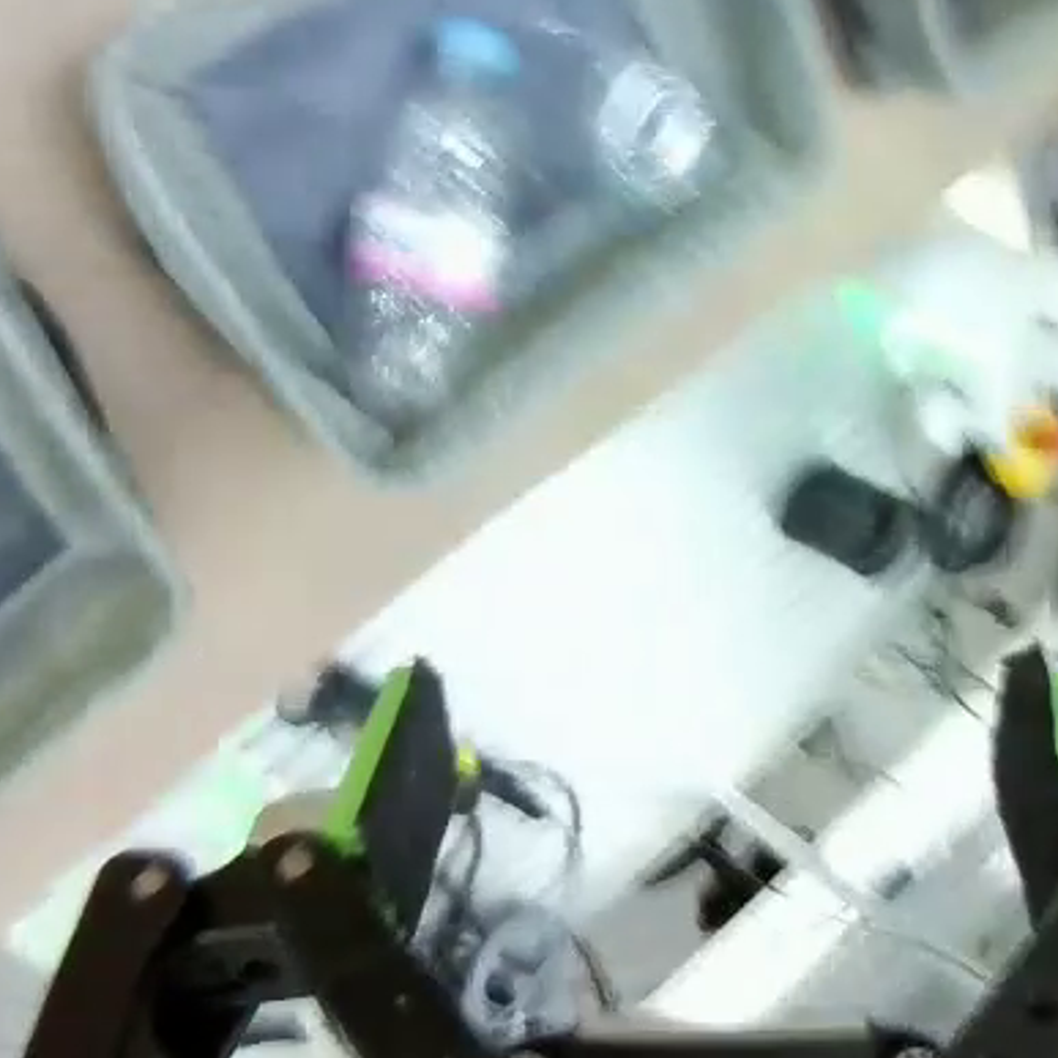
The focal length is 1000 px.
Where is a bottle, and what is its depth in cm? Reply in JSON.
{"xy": [427, 244], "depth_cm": 39.8}
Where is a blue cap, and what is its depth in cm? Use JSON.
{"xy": [471, 47], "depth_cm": 42.4}
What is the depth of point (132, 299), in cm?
37.7
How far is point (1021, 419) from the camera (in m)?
0.854
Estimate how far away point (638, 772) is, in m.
0.845
